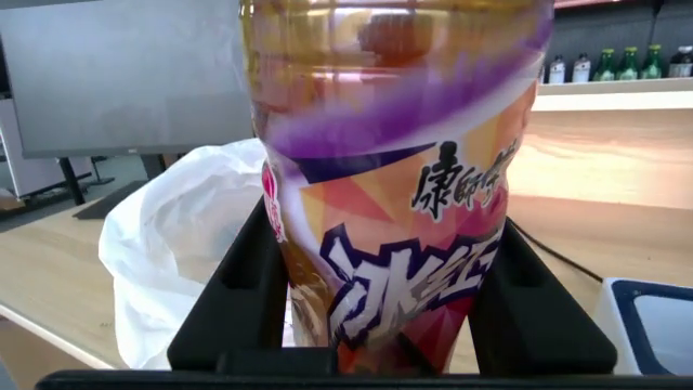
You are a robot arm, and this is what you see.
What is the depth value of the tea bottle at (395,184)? Roughly 6.4 centimetres from the viewpoint.
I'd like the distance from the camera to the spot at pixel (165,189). Maybe 38.6 centimetres.
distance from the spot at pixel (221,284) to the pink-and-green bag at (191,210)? I don't see the pink-and-green bag anywhere in the frame.
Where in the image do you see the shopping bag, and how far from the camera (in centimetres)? (190,260), 43.3 centimetres
